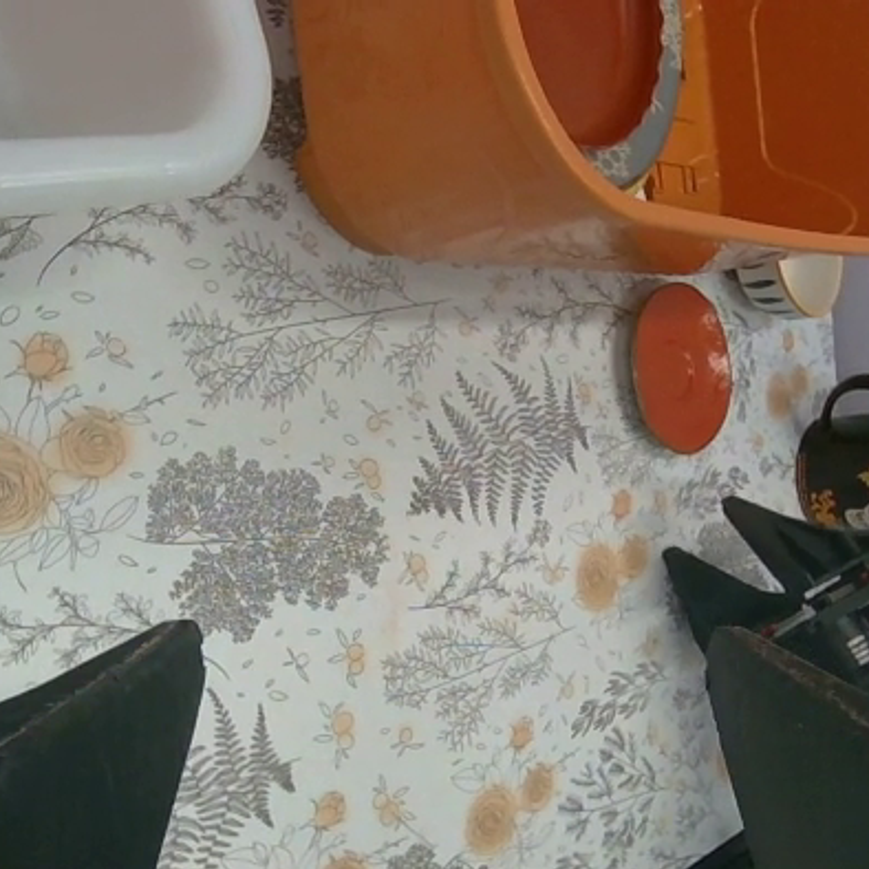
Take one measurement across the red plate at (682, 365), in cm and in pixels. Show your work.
Actual size ≈ 11.8 cm
Opposite edges: (682, 285), (682, 453)
Apparent size = 453 - 285 = 168 px
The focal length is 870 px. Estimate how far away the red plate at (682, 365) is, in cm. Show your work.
Depth = focal length · actual size / apparent size = 870 · 11.8 / 168 = 61.1 cm
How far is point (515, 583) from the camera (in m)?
0.53
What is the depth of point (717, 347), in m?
0.64
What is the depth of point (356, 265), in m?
0.45
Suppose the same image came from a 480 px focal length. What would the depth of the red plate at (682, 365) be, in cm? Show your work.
Depth = focal length · actual size / apparent size = 480 · 11.8 / 168 = 33.7 cm
